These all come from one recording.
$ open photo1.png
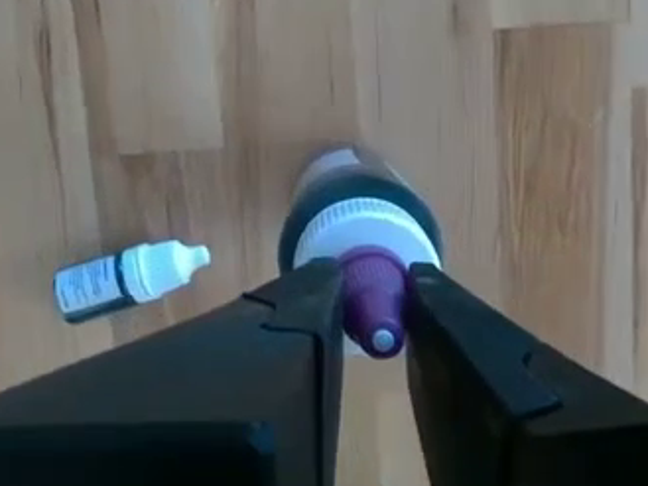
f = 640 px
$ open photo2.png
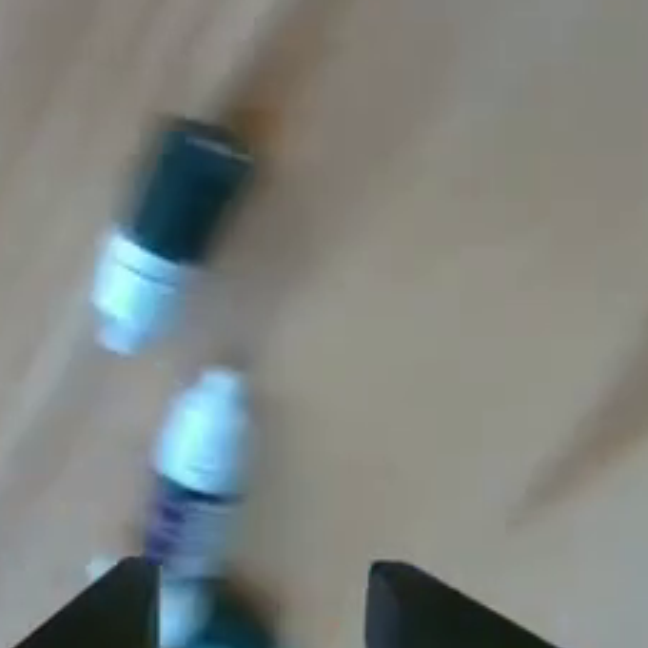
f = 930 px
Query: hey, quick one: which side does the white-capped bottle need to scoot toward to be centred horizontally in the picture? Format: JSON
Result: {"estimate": "right"}
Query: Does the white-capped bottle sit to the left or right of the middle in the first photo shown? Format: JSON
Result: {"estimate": "left"}
